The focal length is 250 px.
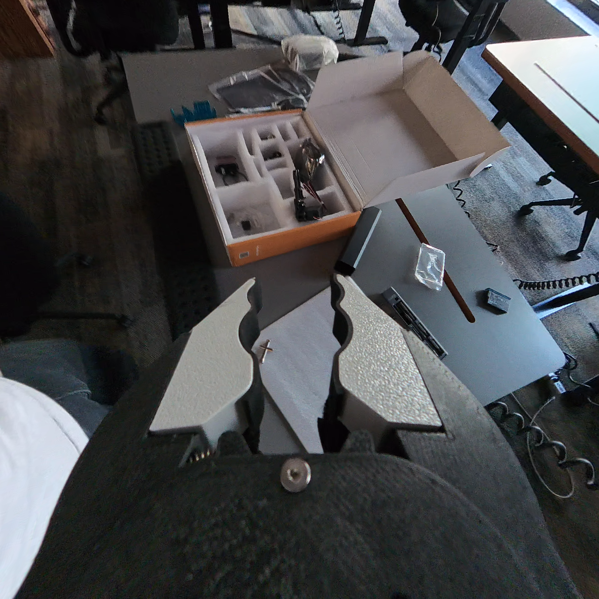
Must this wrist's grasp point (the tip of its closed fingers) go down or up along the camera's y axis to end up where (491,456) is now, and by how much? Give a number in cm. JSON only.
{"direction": "down", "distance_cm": 4.9}

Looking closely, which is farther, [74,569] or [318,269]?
[318,269]

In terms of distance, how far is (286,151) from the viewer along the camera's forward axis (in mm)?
580

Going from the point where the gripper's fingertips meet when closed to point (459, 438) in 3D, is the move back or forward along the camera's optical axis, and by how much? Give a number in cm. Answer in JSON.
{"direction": "back", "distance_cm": 9.3}

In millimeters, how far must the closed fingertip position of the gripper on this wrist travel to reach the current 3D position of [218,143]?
603

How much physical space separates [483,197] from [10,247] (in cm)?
238.5

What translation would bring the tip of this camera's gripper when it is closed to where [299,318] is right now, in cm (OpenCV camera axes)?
(0.1, 5.3, 35.8)

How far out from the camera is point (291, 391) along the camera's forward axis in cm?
45.8

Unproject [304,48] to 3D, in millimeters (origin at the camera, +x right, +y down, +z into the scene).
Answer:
(16, -781, 783)

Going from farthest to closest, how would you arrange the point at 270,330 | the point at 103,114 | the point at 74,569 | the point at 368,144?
the point at 103,114
the point at 368,144
the point at 270,330
the point at 74,569

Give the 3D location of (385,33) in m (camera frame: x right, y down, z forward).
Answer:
(0.798, -2.476, 2.342)

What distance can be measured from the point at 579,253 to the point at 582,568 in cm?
157.3

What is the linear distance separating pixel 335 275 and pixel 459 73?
3.242 m

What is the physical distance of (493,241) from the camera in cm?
158.0

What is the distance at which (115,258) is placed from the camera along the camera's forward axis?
4.095ft

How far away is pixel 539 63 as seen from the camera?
42.80 inches

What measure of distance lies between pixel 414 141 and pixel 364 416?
0.727 metres

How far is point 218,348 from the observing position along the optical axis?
0.281 feet

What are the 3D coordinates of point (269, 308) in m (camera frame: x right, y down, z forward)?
(-0.062, 0.018, 0.514)

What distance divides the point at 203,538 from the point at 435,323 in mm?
597

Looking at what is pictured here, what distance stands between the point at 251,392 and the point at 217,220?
47.9 centimetres

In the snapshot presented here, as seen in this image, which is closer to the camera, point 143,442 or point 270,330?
point 143,442

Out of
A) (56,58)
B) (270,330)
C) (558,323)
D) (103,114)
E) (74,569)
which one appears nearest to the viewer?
(74,569)

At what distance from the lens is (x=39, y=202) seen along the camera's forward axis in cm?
130.9

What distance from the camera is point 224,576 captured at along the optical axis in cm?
3.8

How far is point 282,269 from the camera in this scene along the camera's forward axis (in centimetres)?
55.2

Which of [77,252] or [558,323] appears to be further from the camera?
[558,323]
